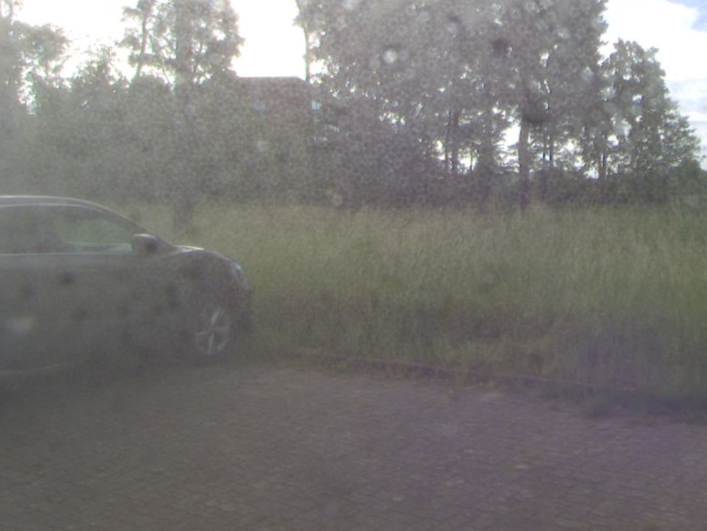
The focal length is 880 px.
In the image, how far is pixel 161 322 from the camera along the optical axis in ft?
26.8

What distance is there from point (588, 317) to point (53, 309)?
4471 mm

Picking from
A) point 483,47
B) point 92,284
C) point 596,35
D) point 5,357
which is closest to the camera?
point 5,357

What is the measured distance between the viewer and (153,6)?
7293cm

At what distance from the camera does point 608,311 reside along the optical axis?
352 inches

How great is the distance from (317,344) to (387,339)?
770mm

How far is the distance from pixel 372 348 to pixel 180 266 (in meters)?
1.90

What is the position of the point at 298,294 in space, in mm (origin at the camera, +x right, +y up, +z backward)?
(-566, -292, -9833)

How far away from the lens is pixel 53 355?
24.2ft

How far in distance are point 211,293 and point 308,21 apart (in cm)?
4470

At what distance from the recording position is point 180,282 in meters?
8.31

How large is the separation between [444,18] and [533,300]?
143ft

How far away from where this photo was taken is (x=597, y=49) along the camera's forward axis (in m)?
49.0

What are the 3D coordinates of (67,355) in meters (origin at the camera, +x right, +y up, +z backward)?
(-2.29, -0.68, -7.57)

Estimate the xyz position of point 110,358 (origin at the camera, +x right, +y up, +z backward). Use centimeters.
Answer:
(-236, -86, -919)

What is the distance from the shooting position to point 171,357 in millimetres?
9149

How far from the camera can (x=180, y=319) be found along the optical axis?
835cm

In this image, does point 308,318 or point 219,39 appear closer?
point 308,318

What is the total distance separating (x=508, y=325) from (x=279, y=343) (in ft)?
7.47

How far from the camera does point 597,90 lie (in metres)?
49.4

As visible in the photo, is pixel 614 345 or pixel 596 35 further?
pixel 596 35

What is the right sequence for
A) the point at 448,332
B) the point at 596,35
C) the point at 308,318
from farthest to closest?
1. the point at 596,35
2. the point at 308,318
3. the point at 448,332
